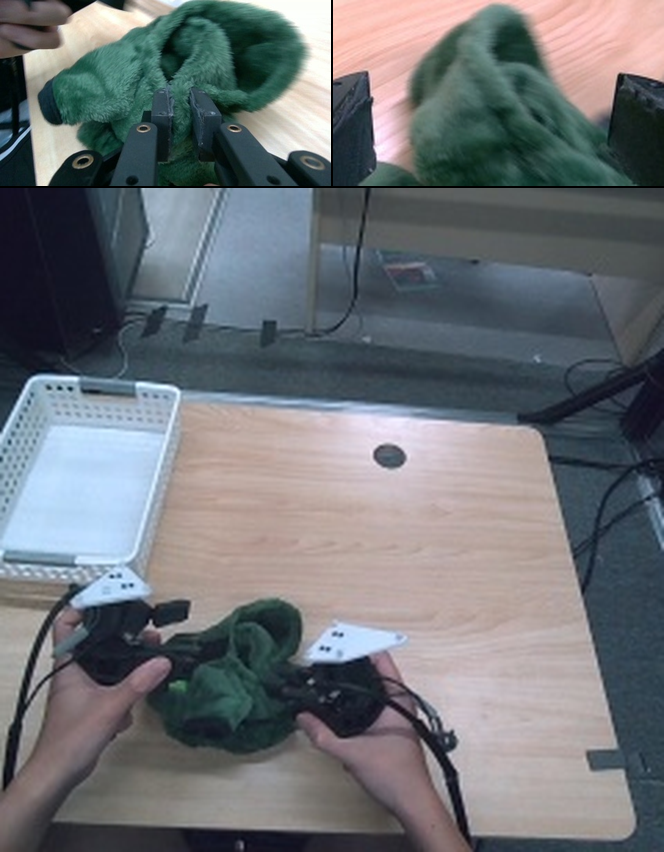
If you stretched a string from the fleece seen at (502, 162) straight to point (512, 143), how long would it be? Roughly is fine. 0.01 m
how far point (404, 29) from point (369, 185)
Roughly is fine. 0.12 m
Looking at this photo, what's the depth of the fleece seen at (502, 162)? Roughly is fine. 0.15 m
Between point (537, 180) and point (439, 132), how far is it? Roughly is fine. 0.05 m
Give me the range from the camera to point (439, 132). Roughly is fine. 0.15 m
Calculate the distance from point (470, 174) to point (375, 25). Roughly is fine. 0.13 m
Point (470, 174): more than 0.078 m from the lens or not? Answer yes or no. yes
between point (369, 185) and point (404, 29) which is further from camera point (404, 29)
